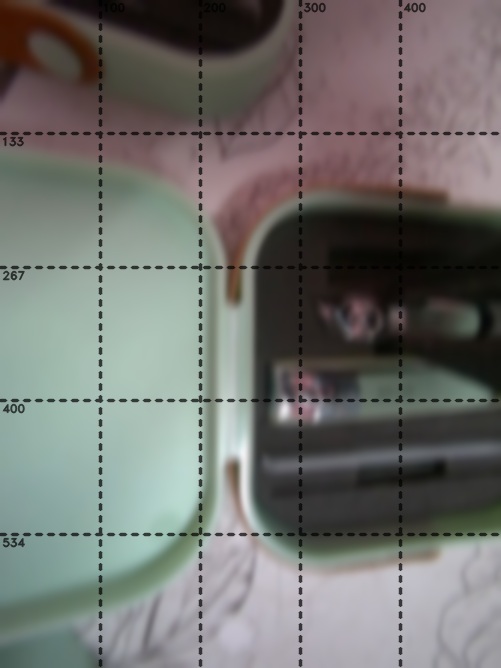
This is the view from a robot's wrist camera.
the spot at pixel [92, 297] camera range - 7 cm.
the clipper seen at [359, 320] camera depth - 9 cm.
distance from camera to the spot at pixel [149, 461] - 7 cm.
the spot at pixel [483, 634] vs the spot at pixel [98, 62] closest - The spot at pixel [98, 62].
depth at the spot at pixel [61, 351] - 7 cm.
